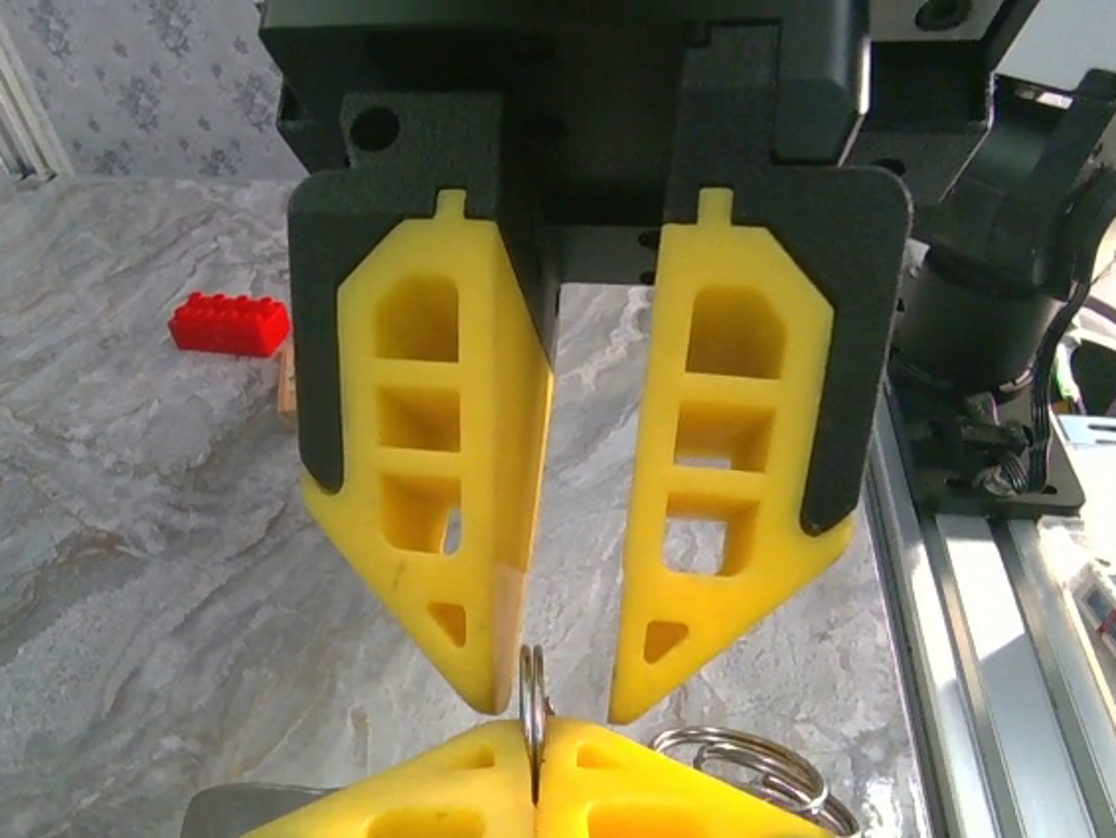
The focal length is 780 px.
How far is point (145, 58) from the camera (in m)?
0.684
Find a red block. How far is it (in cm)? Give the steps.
Location: (232, 321)
Endpoints: (227, 354), (231, 294)
Size in pixels = √((231 − 227)² + (354 − 294)²) = 60 px
Actual size ≈ 3.6 cm
Distance from the camera = focal length × actual size ÷ size in pixels = 780 × 3.6 ÷ 60 = 46.8 cm
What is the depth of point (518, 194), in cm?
10.3
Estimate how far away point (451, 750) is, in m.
0.082
